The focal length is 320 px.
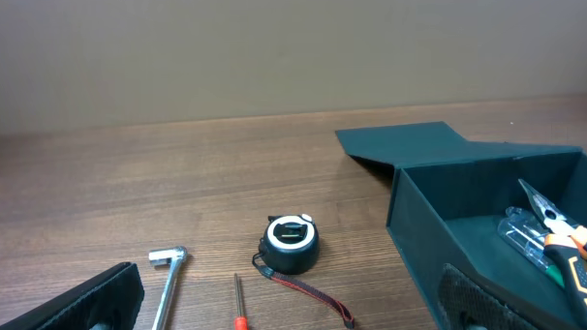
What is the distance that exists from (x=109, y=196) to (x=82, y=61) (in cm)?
27.8

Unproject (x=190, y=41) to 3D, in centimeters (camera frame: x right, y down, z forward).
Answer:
(-17.5, -21.0, 53.2)

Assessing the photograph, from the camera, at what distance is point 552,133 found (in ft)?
1.699

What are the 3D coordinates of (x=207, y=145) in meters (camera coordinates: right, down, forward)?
(-0.142, -0.032, 0.523)

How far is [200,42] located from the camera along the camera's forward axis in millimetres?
534

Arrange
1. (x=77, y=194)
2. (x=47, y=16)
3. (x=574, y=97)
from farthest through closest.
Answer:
(x=574, y=97), (x=47, y=16), (x=77, y=194)

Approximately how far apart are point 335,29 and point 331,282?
42.8 cm

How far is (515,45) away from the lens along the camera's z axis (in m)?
0.590

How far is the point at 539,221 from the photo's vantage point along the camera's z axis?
321 millimetres

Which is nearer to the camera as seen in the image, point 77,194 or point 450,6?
point 77,194

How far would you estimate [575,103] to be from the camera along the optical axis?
2.031 ft

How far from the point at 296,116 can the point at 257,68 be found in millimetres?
116

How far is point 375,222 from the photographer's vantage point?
354 mm

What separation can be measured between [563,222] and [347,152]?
0.267m

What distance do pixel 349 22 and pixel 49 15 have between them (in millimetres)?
483

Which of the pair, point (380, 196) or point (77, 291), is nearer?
point (77, 291)

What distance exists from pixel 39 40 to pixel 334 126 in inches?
20.13

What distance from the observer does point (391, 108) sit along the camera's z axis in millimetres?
624

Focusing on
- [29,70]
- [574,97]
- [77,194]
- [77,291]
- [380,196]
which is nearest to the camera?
[77,291]

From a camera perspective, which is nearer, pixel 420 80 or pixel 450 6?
pixel 450 6

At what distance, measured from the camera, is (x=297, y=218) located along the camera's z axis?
31.2 centimetres

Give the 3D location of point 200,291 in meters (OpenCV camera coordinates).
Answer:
(-0.084, 0.115, 0.284)

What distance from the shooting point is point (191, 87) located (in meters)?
0.577
